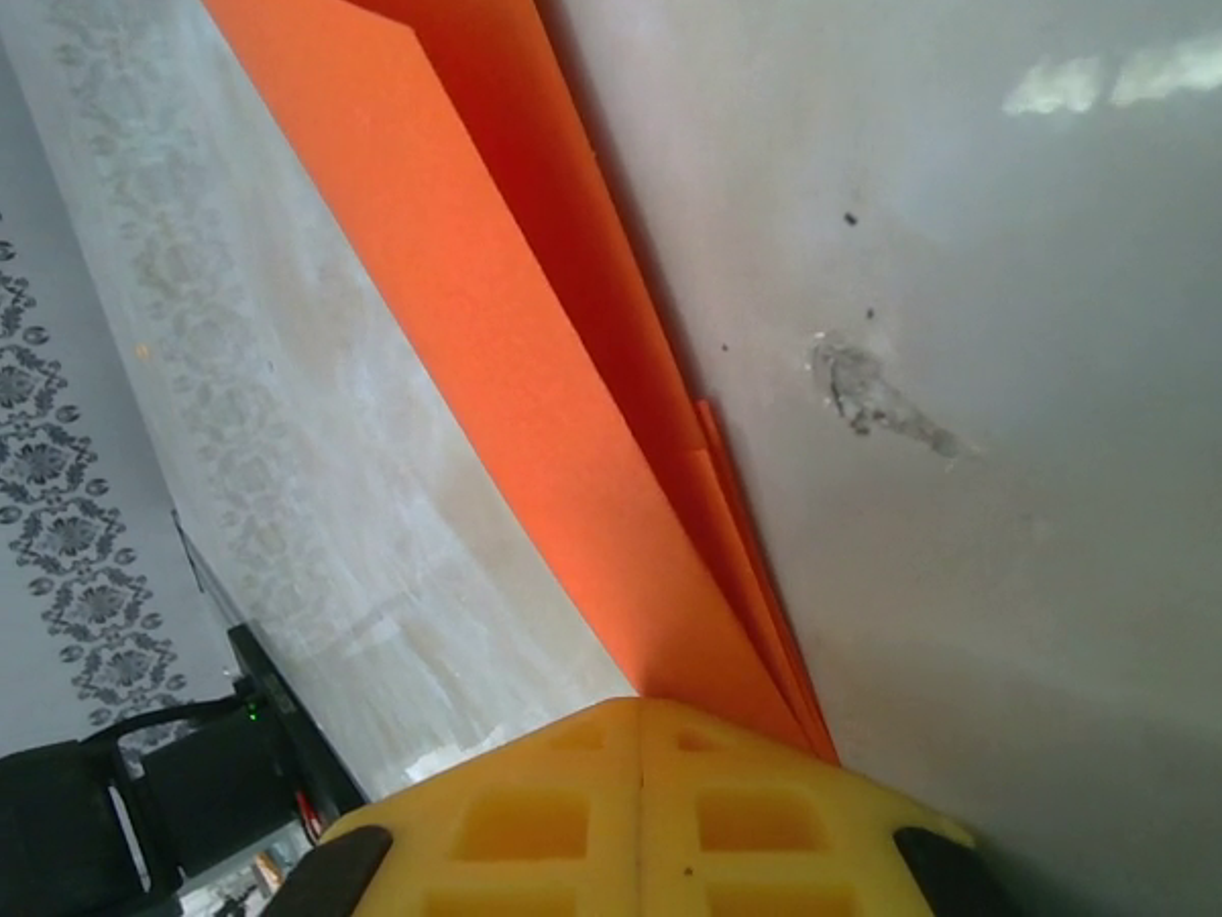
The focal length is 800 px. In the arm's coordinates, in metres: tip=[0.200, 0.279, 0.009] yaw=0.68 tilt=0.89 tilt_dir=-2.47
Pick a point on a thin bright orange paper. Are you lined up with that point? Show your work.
Thin bright orange paper: at (406, 72)
Spot straight below the gripper: (677, 721)
Gap right in the image ~ -0.025 m
Gap up in the image ~ 0.071 m
Image right, in the arm's axes = (cos(yaw), sin(yaw)) = (cos(0.68), sin(0.68)) = (0.778, 0.629)
Image up, in the arm's axes = (-sin(yaw), cos(yaw)) = (-0.629, 0.778)
Move = gap right * image right + gap up * image up = -0.025 * (0.778, 0.629) + 0.071 * (-0.629, 0.778) = (-0.064, 0.040) m
Goal = tip + move = (0.200, 0.279) + (-0.064, 0.040) = (0.136, 0.319) m
Length of the move = sqrt((-0.064)**2 + 0.040**2) = 0.075 m
Lined up (within 0.02 m)? 0.075 >= 0.02, so no
